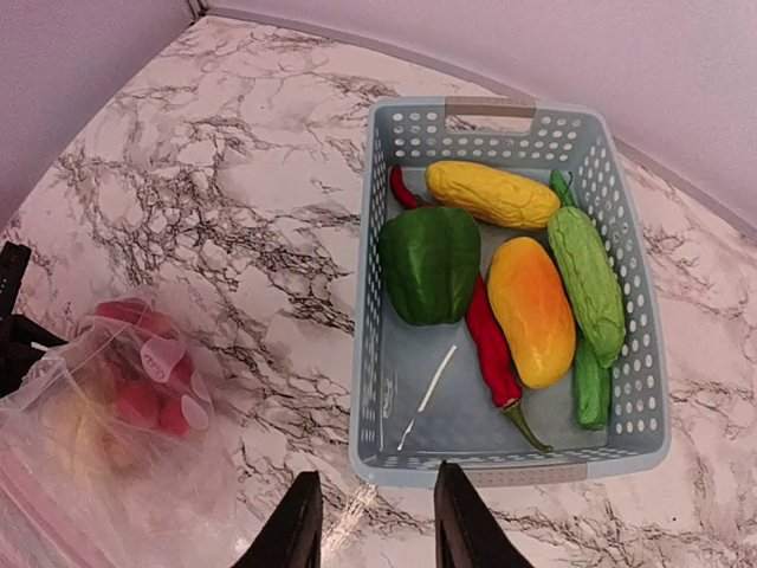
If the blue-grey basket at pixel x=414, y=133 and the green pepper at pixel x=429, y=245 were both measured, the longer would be the blue-grey basket.
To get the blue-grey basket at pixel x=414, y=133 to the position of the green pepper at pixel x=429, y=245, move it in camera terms 1 mm right, 108 mm down and 71 mm back.
